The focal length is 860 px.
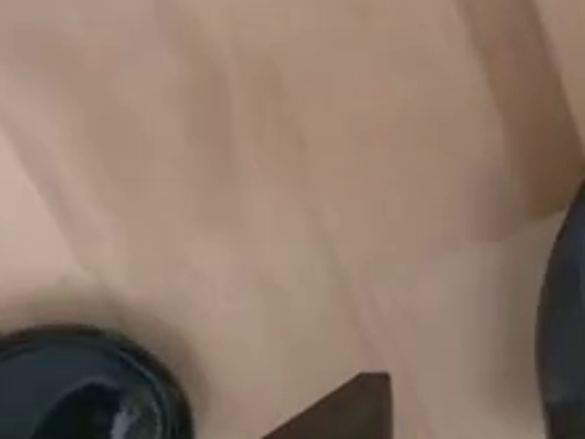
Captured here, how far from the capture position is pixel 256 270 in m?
0.164

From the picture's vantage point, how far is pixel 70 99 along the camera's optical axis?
0.156 metres

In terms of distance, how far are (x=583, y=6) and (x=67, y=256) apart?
0.331 ft

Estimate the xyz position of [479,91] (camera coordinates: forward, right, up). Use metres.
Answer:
(0.150, 0.033, 0.023)

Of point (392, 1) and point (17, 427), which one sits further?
point (17, 427)

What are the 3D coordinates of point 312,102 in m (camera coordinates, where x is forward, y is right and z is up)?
(0.153, 0.004, 0.020)

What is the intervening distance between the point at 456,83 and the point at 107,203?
6.4cm

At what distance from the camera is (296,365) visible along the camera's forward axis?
170 mm

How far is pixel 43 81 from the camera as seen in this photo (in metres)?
0.155

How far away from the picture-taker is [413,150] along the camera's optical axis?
154 mm

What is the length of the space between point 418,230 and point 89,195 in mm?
58

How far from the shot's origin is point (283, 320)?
0.167m

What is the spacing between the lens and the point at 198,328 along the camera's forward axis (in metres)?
0.168

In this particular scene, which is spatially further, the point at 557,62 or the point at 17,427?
the point at 17,427

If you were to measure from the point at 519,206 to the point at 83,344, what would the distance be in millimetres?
82

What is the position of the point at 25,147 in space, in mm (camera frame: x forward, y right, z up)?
(159, -43, 12)

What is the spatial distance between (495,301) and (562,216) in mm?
21

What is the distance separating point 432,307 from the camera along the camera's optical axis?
0.537ft

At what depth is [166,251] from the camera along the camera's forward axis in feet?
0.538

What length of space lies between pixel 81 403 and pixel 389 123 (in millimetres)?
75
